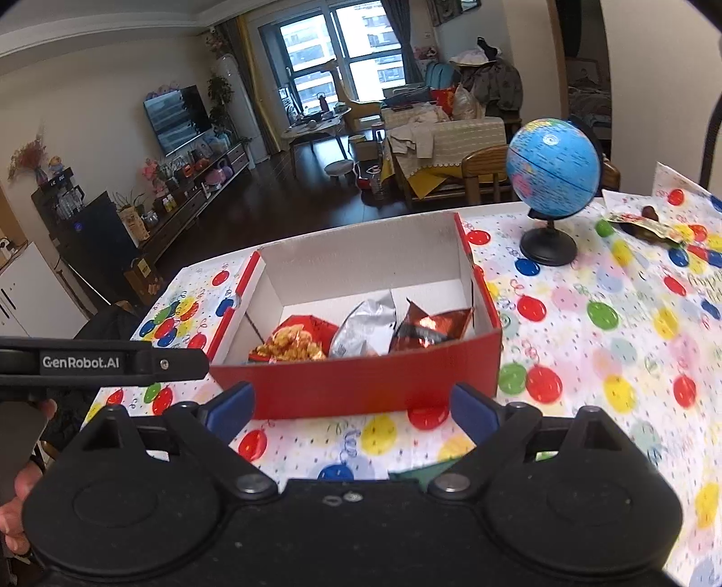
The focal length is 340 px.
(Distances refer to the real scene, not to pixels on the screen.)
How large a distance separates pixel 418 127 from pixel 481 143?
375mm

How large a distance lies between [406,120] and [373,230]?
2080 millimetres

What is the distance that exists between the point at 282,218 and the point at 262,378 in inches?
98.85

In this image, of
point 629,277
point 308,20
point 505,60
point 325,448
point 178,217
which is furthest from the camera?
point 308,20

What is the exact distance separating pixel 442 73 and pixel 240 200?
2.447m

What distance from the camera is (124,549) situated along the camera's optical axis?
30 mm

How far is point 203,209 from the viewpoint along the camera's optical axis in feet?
10.037

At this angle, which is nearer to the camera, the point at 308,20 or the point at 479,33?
the point at 479,33

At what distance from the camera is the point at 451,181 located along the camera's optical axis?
1979 millimetres

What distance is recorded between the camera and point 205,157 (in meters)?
3.418

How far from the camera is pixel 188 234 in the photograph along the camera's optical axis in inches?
115.55

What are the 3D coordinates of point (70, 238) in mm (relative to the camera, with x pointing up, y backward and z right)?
(398, -1614, -1941)

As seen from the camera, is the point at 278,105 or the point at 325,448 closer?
the point at 325,448

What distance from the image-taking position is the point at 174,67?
287.2 cm

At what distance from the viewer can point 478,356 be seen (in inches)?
10.27

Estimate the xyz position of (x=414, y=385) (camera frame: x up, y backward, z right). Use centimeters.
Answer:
(-8.1, -28.8, 4.7)

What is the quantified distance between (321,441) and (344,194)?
2.580m

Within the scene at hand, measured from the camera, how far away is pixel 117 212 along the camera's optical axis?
2093 mm

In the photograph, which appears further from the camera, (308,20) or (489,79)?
(308,20)

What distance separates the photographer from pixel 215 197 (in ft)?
11.757

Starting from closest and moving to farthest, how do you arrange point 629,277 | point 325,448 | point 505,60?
point 325,448 < point 629,277 < point 505,60

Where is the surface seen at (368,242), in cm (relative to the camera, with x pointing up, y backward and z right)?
(6.7, -43.8, 1.0)

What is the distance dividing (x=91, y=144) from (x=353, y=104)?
126.17 inches
